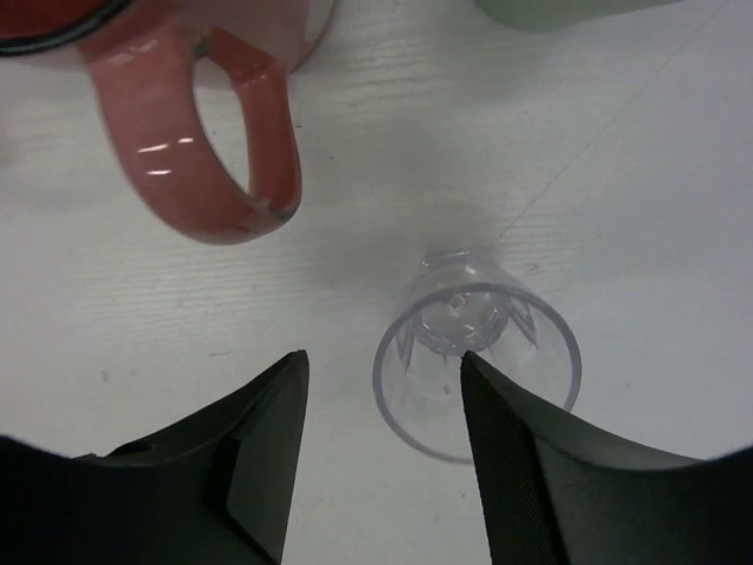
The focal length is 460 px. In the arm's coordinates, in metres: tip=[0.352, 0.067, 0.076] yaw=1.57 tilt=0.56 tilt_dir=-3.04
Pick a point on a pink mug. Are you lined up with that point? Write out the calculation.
Pink mug: pixel (142, 50)
Going straight down, the gripper lands at: (392, 284)
Offset right in the picture ~ -0.039 m
Offset up in the picture ~ 0.079 m
Picture right, in the arm's axes = (cos(yaw), sin(yaw)) = (cos(1.57), sin(1.57)) = (0.001, 1.000)
Picture up, in the arm's axes = (-sin(yaw), cos(yaw)) = (-1.000, 0.001)
Move = offset right * picture right + offset up * picture up = -0.039 * (0.001, 1.000) + 0.079 * (-1.000, 0.001) = (-0.079, -0.039) m
New position = tip + move = (0.352, 0.067) + (-0.079, -0.039) = (0.273, 0.028) m
Distance to move = sqrt((-0.079)**2 + (-0.039)**2) = 0.088 m
Lined up (within 0.02 m)? 0.088 >= 0.02, so no
